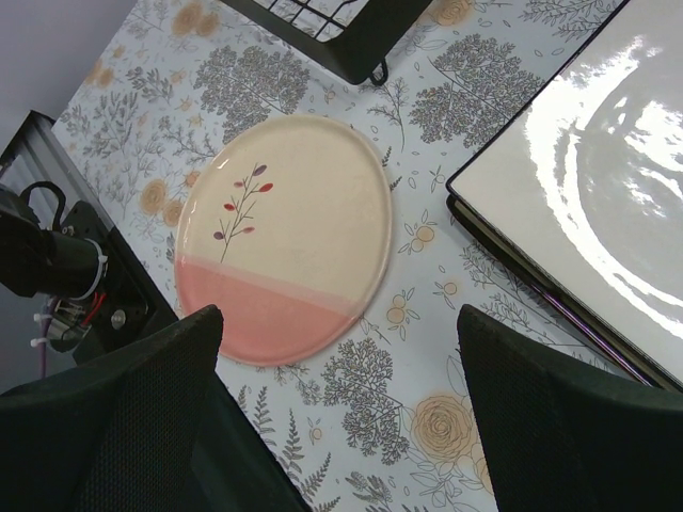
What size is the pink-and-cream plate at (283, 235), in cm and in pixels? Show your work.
Physical size: about 21.0 cm
Edges: (283, 117), (283, 364)
Apparent size = 364 - 117 = 247 px
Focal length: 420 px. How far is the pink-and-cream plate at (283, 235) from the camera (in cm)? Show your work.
Depth = focal length * physical size / apparent size = 420 * 21.0 / 247 = 35.7 cm
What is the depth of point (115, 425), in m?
0.080
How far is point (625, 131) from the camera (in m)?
0.231
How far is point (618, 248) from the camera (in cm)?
22.3
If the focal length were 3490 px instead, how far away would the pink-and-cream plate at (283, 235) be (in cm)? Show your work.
Depth = focal length * physical size / apparent size = 3490 * 21.0 / 247 = 296.7 cm
